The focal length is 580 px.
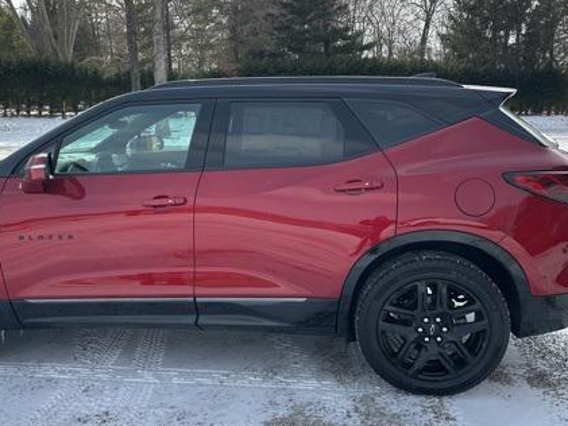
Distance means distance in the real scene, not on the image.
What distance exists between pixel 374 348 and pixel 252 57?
33592mm

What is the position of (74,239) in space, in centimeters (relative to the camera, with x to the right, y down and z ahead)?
(-116, 15, 311)

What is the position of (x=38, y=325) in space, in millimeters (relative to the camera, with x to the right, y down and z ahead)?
(-1447, 664, 3261)

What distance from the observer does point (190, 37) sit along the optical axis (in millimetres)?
33907

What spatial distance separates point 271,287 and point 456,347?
103cm

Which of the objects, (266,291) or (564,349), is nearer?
(266,291)

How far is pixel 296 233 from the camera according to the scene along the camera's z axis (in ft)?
10.1

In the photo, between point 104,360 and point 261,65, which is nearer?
point 104,360

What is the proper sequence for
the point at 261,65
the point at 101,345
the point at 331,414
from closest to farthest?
the point at 331,414, the point at 101,345, the point at 261,65

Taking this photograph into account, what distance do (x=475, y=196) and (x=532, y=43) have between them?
40.2m

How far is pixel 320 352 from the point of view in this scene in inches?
148

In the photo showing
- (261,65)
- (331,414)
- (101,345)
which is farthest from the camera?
(261,65)

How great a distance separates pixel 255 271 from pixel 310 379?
30.1 inches

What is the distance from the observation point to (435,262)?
3069 millimetres

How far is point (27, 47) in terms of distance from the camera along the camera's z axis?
3945 cm

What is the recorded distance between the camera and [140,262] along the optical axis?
313cm

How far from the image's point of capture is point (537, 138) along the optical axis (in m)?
3.21

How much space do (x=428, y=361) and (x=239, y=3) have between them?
73.8 feet

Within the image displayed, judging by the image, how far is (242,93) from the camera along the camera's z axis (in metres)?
3.24

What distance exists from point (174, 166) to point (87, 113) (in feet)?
2.04

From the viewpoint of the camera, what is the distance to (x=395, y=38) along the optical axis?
52046 mm

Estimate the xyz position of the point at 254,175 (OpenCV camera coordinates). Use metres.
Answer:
(-0.16, -0.20, 3.09)

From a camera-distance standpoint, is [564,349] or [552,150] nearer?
[552,150]
